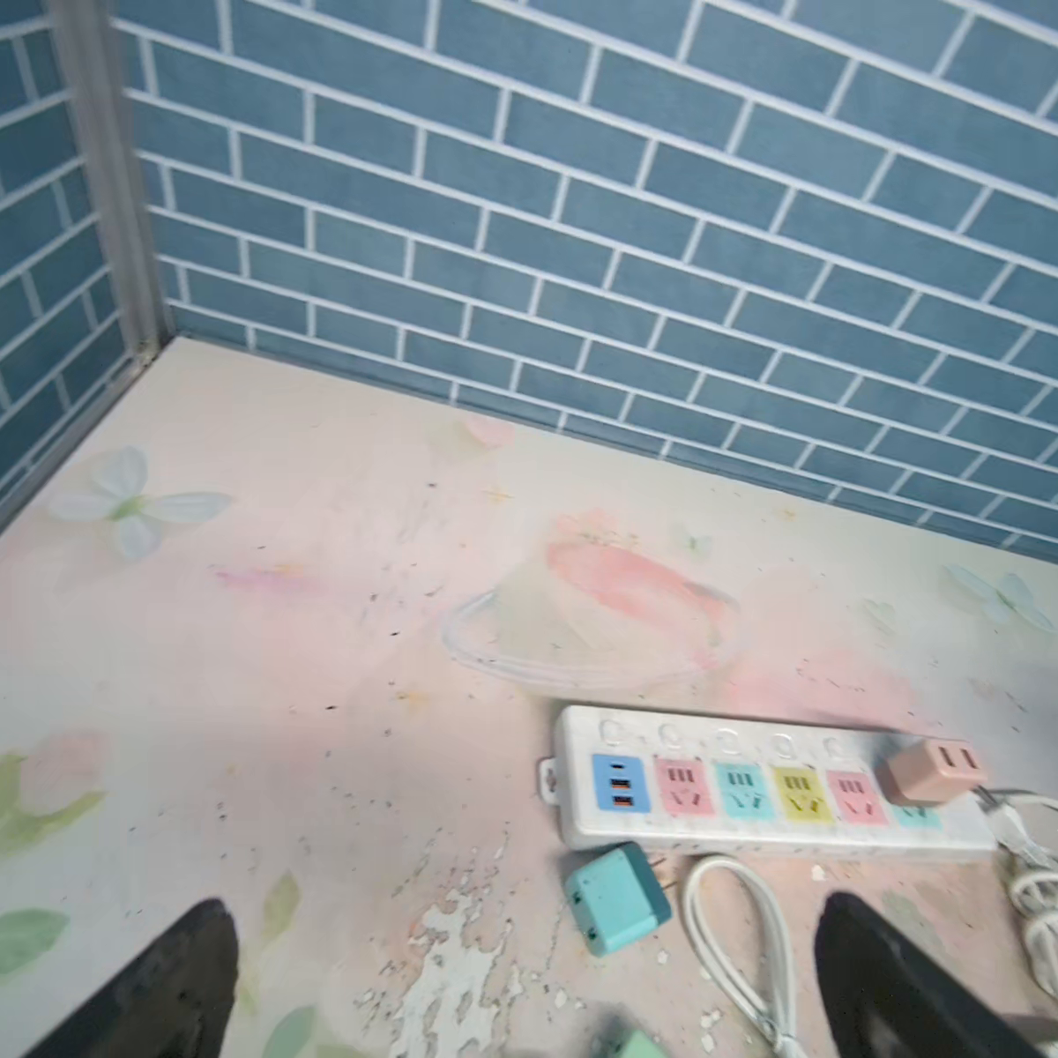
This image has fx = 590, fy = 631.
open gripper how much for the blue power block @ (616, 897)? 4.9 centimetres
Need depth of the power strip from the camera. 37.1 centimetres
